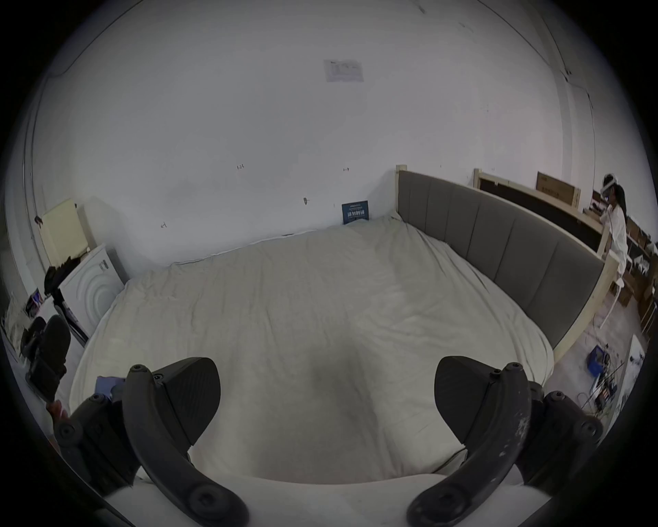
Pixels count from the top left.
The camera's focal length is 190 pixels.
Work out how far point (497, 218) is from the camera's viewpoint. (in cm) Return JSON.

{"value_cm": 47.2}

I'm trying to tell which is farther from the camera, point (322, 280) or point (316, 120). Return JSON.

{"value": "point (316, 120)"}

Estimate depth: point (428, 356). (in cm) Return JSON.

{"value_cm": 41.7}

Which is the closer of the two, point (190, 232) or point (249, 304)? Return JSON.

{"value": "point (249, 304)"}

